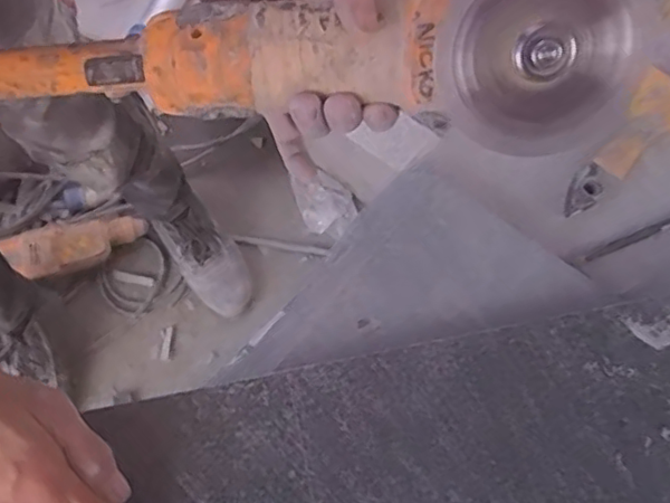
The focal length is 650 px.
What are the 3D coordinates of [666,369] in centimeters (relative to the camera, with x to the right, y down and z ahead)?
(20.9, 7.5, 44.2)

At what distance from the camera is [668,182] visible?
0.534m

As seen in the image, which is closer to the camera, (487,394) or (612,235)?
(487,394)

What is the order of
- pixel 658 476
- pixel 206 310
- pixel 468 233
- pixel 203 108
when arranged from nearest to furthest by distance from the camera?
pixel 203 108
pixel 658 476
pixel 468 233
pixel 206 310

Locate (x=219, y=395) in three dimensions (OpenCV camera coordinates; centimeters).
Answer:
(-7.4, 9.2, 41.2)

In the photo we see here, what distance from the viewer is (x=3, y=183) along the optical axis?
1.265 metres

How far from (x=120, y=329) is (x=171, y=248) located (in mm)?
191

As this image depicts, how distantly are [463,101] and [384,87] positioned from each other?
44 millimetres

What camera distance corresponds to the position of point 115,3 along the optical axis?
3.976 feet

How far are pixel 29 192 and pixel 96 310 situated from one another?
28.8 cm

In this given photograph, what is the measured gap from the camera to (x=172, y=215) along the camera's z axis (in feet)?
3.670

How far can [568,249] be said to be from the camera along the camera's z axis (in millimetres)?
511

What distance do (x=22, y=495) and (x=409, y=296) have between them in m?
0.275

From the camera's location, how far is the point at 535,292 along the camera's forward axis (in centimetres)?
46.4

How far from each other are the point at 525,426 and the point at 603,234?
17.4 cm

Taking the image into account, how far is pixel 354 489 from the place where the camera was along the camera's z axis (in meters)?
0.400

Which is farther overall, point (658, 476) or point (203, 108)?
point (658, 476)

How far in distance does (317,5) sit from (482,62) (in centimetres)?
9.6

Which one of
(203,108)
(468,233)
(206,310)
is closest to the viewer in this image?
(203,108)

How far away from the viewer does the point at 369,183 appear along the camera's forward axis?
127.7 centimetres

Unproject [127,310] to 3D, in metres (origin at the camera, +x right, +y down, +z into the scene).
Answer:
(-0.406, 0.115, 1.242)

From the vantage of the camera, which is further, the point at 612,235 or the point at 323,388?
the point at 612,235

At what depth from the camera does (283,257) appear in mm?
1311
